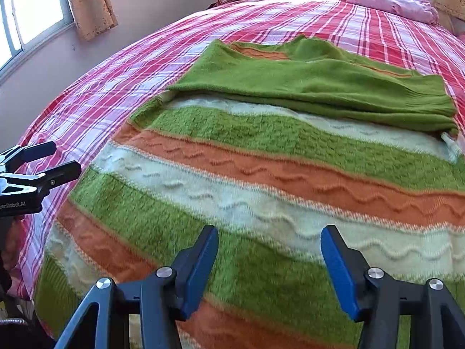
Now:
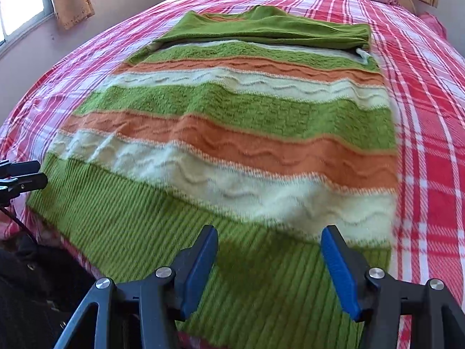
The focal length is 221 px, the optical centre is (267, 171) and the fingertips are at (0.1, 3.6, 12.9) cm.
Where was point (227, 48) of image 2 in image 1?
[270, 129]
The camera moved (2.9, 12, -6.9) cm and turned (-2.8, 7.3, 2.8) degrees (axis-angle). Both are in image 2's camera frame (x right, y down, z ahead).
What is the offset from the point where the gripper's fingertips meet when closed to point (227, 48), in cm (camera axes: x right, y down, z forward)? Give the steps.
In image 1: (270, 129)
Lens distortion: too large to triangulate
Depth by eye ≈ 26.3 cm
Right of the camera ≈ -5.4 cm
Down from the camera ≈ -16.8 cm
Offset = (right, down, depth) − fingertips = (-5.4, -16.8, 26.3) − (0.1, 3.6, 12.9) = (-5.5, -20.4, 13.4) cm
Between the fingers? no
